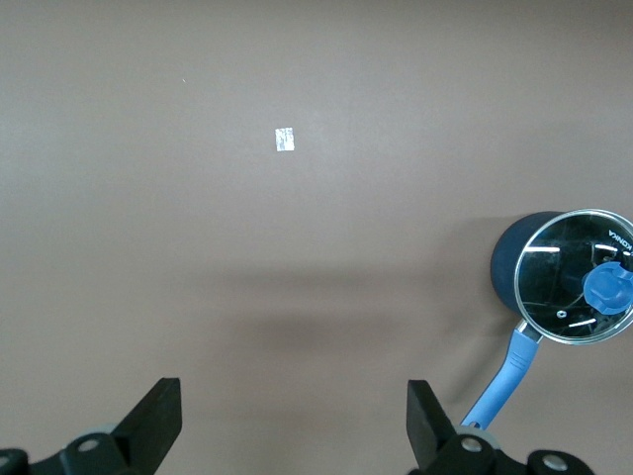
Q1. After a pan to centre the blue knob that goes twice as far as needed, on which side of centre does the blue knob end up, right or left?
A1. left

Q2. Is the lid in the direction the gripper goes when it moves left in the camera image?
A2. no

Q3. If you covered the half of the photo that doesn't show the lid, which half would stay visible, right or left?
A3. right

